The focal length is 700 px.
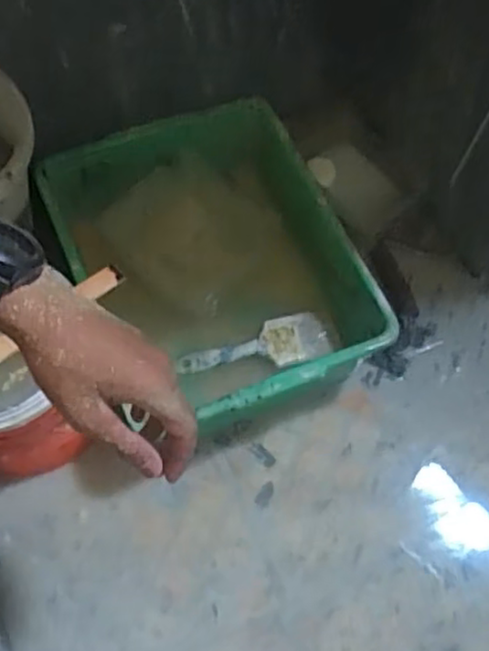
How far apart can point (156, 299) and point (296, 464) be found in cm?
27.3

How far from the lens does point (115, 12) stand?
2.630ft

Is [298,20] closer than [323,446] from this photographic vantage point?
No

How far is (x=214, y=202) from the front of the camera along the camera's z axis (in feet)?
2.919

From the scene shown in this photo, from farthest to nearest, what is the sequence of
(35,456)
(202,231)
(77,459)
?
(202,231), (77,459), (35,456)

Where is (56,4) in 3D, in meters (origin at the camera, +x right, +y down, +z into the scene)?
(-0.204, -0.348, 0.774)

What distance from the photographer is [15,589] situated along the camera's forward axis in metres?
0.748

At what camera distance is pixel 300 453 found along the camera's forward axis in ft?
2.673

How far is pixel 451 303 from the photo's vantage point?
91.9 cm

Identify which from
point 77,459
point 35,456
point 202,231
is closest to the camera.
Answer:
point 35,456

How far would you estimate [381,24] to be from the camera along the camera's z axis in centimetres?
95.9

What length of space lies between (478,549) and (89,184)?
25.21 inches

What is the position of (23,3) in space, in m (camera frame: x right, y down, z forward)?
(-0.235, -0.343, 0.761)

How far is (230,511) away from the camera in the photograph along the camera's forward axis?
77.9 cm

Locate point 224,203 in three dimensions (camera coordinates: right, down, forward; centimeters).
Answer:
(-2.5, -15.4, 88.9)

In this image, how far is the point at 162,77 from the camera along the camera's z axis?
90.9cm

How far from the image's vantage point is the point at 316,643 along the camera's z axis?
2.340ft

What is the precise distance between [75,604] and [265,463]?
0.841ft

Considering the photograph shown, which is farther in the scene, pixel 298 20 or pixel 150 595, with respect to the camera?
pixel 298 20

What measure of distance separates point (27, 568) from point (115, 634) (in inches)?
4.79

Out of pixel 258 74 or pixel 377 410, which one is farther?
pixel 258 74

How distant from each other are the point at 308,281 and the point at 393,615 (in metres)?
0.395

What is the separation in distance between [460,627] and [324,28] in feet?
2.512
